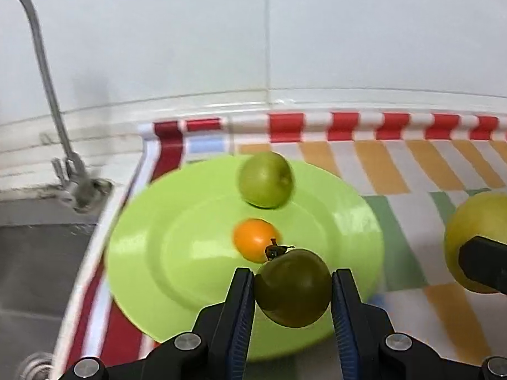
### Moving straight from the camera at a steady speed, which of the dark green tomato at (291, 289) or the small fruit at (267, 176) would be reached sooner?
The dark green tomato.

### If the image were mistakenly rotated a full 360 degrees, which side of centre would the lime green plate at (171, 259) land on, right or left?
Left.

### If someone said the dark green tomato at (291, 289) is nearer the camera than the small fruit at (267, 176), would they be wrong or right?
Right.

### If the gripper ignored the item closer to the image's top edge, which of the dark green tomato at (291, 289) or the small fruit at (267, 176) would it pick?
The dark green tomato.

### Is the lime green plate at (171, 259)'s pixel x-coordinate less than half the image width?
Yes.

